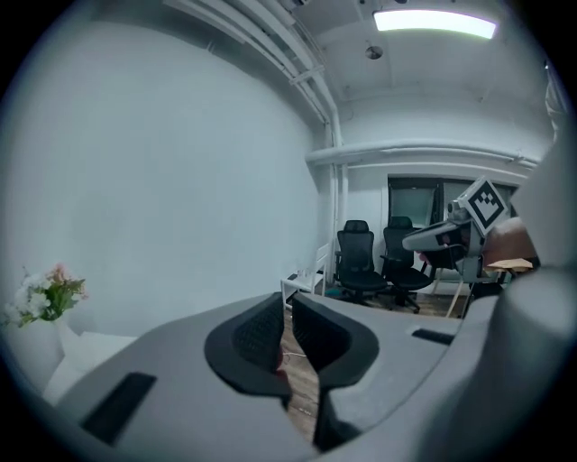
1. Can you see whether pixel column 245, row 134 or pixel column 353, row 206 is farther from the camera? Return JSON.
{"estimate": "pixel column 353, row 206"}
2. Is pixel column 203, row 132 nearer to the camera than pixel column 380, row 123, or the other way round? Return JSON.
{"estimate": "pixel column 203, row 132"}
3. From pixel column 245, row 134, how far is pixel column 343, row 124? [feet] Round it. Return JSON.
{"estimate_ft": 6}
